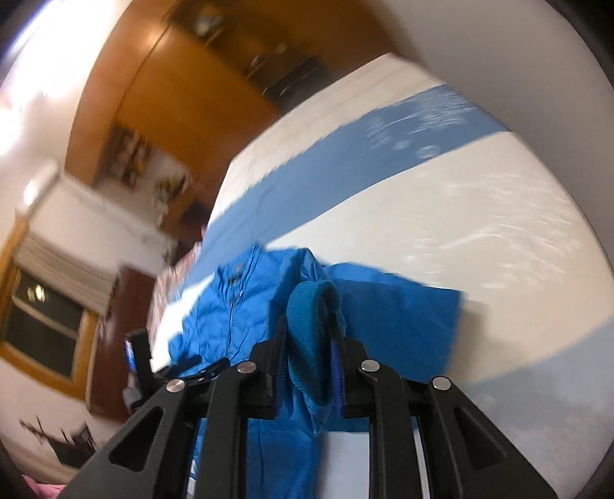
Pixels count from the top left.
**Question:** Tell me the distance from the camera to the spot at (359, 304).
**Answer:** 26.6 cm

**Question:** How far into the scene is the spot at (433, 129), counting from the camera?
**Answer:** 35.5 cm

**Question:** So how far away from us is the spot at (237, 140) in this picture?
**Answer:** 192.7 cm

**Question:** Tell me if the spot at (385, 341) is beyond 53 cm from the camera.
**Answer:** no

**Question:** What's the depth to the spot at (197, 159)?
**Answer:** 204.3 cm

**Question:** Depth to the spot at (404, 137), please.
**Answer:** 39.6 cm

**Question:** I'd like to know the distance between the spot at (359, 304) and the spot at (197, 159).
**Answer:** 238.1 cm

